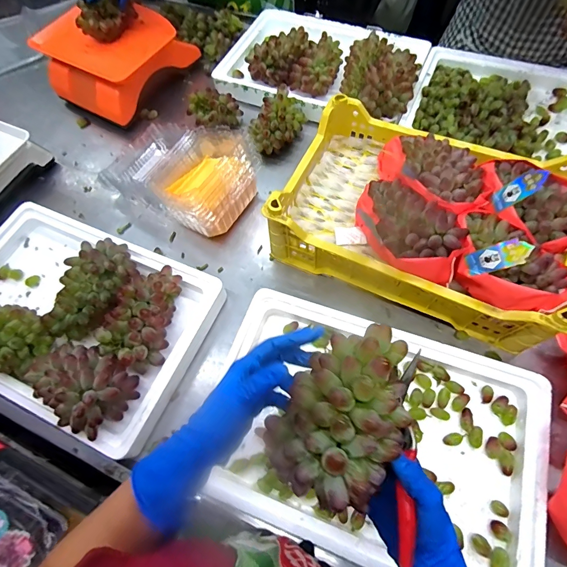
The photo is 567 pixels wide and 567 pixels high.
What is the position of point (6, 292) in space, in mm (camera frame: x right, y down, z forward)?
(-506, 17, 632)

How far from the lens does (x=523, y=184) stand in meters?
0.503

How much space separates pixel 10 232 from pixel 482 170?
0.840 metres

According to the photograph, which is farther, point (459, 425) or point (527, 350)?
point (527, 350)

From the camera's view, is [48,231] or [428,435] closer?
[428,435]

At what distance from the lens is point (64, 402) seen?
0.437 meters

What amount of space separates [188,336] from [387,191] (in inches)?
15.13

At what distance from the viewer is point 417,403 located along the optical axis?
50.2cm

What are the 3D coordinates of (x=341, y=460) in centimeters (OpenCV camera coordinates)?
(4.1, 12.4, 24.3)

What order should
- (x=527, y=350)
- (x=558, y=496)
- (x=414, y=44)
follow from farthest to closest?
(x=414, y=44)
(x=527, y=350)
(x=558, y=496)

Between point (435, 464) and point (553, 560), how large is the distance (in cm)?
17.5

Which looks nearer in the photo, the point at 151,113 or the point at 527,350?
the point at 527,350

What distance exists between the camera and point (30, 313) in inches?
21.67

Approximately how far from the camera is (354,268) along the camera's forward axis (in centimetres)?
57.9

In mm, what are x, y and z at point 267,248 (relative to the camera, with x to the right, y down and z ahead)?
(-29, -65, 652)

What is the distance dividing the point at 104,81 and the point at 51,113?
0.753 ft

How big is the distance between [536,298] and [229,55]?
2.721ft

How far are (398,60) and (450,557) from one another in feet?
2.541

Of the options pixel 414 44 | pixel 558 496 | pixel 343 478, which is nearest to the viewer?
pixel 343 478

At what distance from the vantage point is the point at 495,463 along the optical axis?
0.472 metres

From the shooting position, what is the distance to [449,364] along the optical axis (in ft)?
1.708

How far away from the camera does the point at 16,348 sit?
50.2 cm

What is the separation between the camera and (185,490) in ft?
0.948
